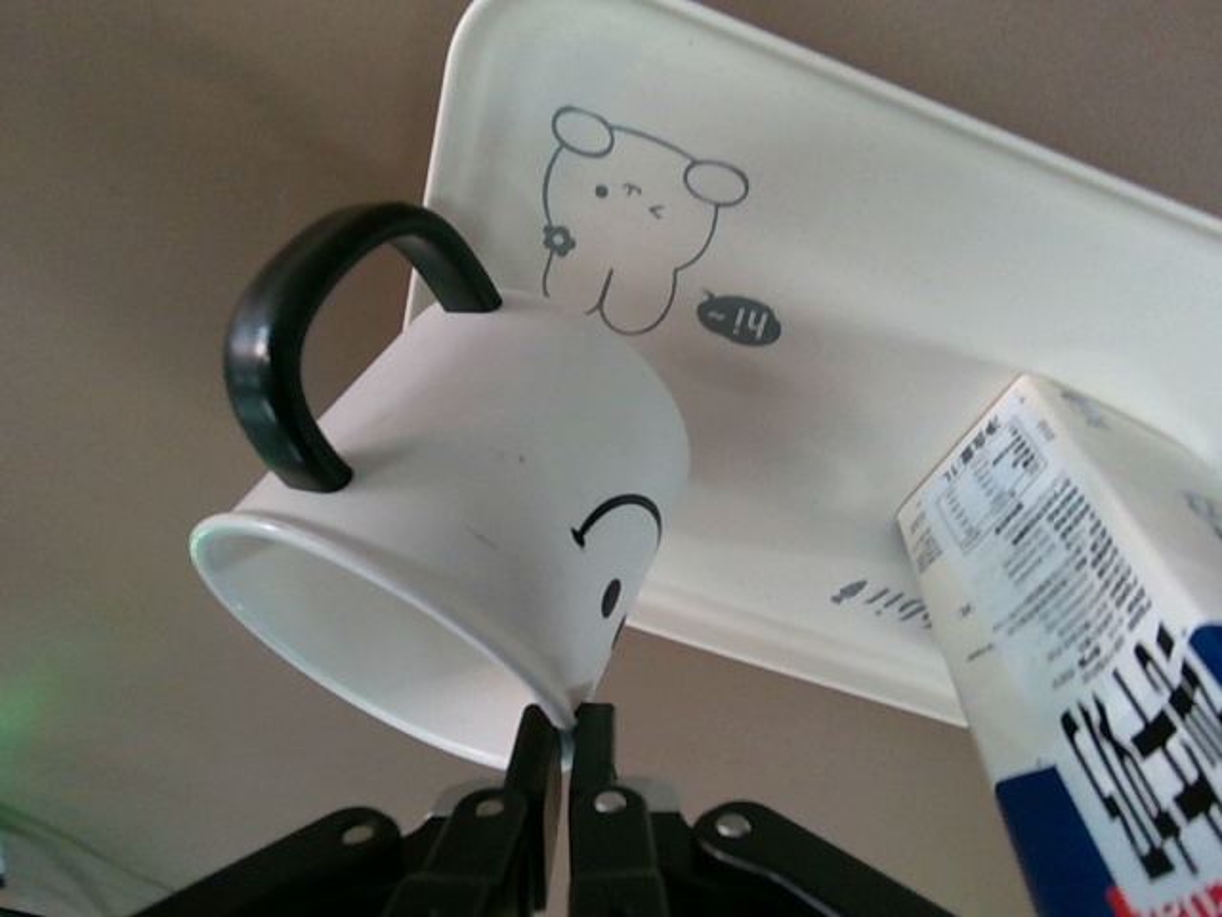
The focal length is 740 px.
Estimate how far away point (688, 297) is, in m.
0.237
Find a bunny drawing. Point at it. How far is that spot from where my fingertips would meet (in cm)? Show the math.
Where the fingertips would meet: at (570, 747), depth ≈ 16.4 cm
Bunny drawing: at (621, 218), depth ≈ 22.5 cm
Forward = object depth - fingertip depth = 22.5 - 16.4 = 6.1 cm
Right of the fingertips ≈ 1.2 cm
Down from the fingertips ≈ -13.8 cm
Straight-line distance = √(forward² + right² + down²) = √(6.1² + 1.2² + (-13.8)²) = 15.1 cm
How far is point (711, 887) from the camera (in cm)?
10.7
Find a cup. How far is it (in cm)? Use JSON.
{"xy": [449, 545], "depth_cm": 13.5}
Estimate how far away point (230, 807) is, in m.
0.478
